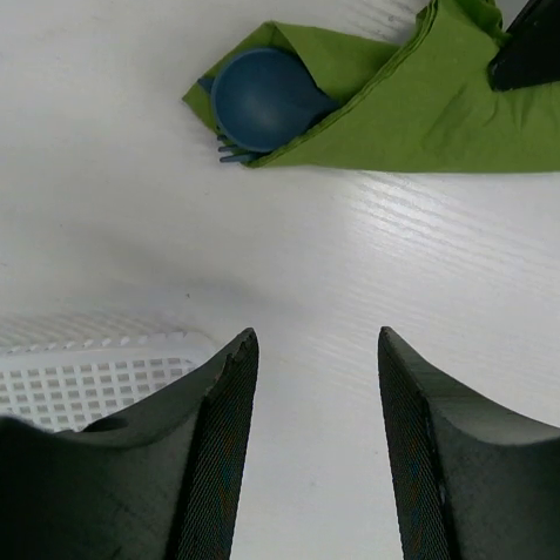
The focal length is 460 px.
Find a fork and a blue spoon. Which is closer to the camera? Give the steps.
Fork: pixel (225, 148), depth ~ 21.5 cm
Blue spoon: pixel (264, 95), depth ~ 18.8 cm
Depths: 18.8 < 21.5
Closer: blue spoon
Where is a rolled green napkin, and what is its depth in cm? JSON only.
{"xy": [470, 108], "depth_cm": 17.9}
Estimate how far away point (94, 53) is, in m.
0.21
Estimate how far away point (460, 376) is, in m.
0.26
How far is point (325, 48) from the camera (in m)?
0.17
